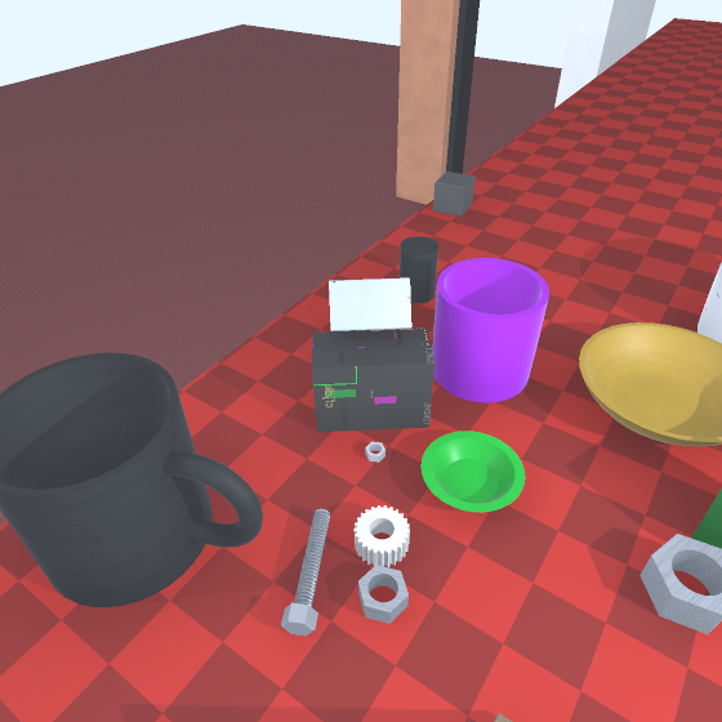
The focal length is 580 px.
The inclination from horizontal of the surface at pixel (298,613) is 1 deg.
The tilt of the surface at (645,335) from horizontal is 58 deg.
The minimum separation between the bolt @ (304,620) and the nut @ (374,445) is 4.2 cm.
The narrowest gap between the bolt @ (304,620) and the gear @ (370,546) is 1.2 cm.
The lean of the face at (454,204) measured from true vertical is 0 deg.
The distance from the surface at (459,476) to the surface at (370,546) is 6.7 cm.
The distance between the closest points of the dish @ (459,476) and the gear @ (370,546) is 2.0 cm.
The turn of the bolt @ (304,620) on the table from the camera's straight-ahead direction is 8 deg.
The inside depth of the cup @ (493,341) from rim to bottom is 5.5 cm.
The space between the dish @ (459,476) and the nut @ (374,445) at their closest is 2.2 cm.
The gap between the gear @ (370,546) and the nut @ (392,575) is 0.5 cm.
